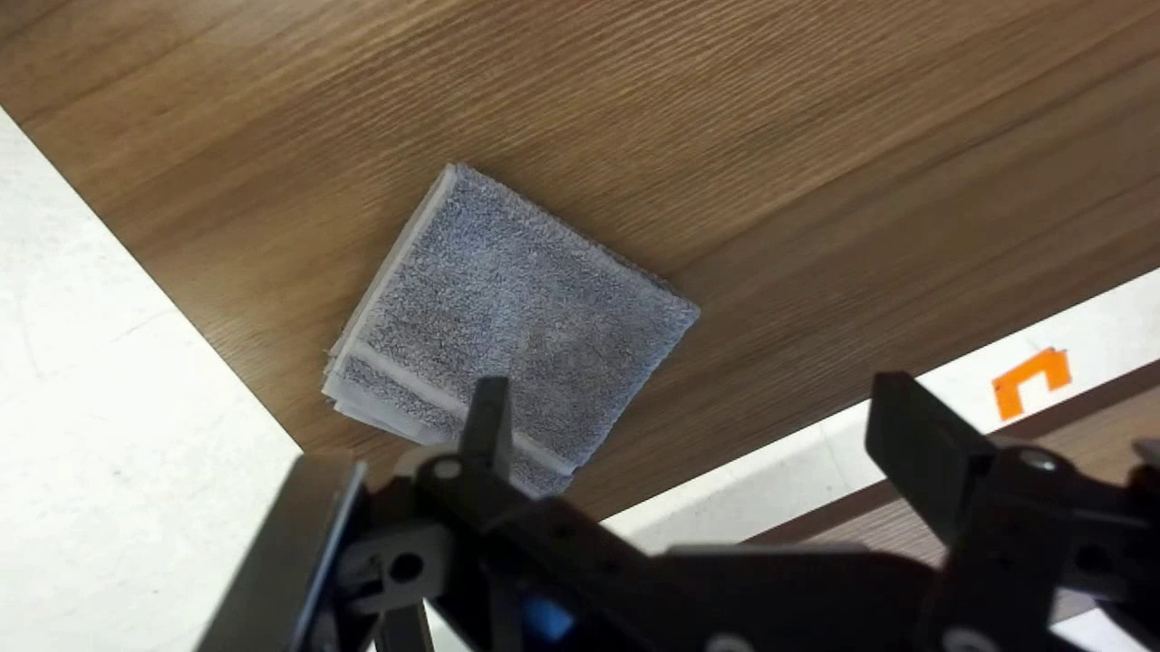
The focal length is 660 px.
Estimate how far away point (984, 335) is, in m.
0.432
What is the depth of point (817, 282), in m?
0.409
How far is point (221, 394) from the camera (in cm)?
115.8
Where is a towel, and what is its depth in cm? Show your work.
Position in the image: (501, 297)
Edge pixels: (379, 272), (617, 416)
Size in the image = √((617 − 379)² + (416 − 272)²) = 278 px
Physical size ≈ 16.0 cm
Distance = focal length × physical size ÷ size in the image = 660 × 16.0 ÷ 278 = 38.0 cm
